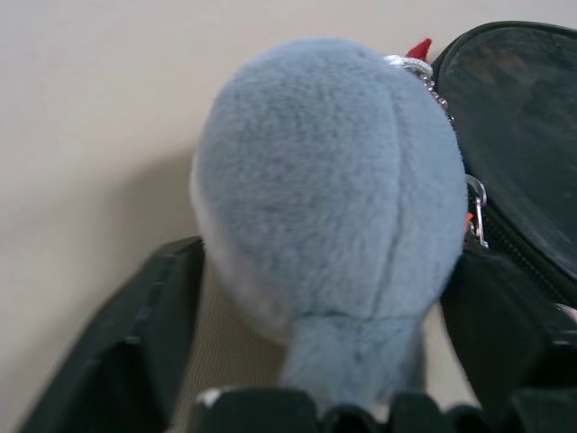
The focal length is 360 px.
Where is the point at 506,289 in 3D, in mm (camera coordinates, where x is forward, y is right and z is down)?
(70, 43, 14)

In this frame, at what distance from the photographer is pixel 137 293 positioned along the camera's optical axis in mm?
68

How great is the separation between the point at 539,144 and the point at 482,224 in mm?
66

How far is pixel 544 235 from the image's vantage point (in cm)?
11.7

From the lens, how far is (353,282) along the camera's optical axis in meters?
0.065

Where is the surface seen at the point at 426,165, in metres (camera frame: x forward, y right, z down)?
(0.073, 0.028, -0.011)

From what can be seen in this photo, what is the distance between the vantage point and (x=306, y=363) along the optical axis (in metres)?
0.061

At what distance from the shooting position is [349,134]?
71 mm

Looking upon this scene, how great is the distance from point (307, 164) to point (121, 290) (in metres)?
0.044

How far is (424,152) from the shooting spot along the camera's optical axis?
0.241 ft

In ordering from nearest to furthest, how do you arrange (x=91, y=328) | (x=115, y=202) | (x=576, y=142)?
(x=91, y=328) → (x=115, y=202) → (x=576, y=142)

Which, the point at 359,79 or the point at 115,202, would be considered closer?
the point at 359,79

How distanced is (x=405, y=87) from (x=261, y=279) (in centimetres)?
5.3

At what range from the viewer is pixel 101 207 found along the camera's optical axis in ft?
0.383

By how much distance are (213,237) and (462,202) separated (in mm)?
55

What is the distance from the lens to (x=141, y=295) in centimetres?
6.7

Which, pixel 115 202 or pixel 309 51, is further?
pixel 115 202

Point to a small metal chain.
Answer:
[430,83]
